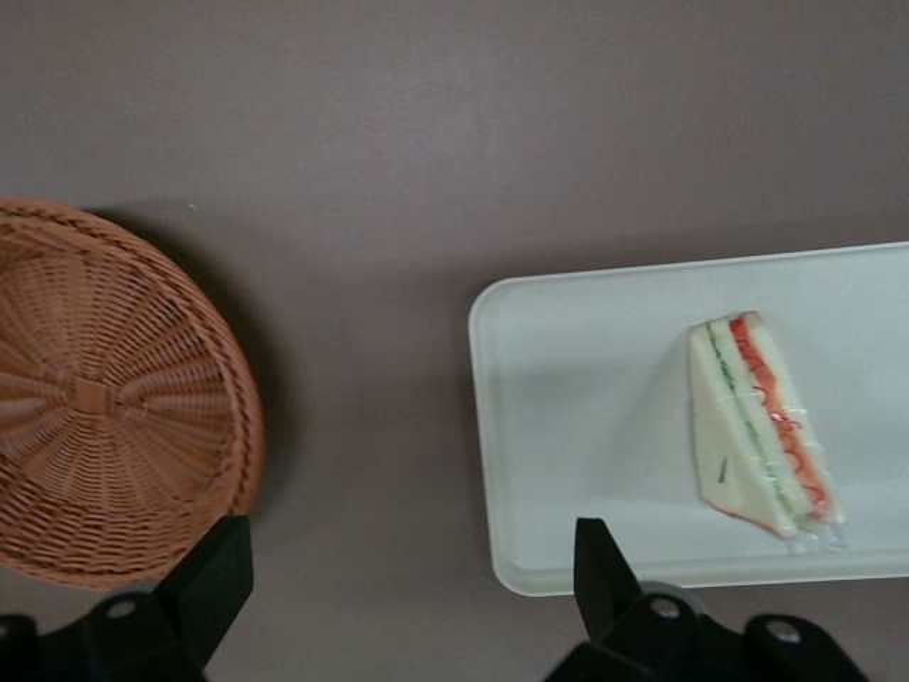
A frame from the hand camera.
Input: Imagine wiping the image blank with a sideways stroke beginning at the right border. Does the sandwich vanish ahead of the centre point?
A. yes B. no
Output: A. yes
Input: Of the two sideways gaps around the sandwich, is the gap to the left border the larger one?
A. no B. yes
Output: B. yes
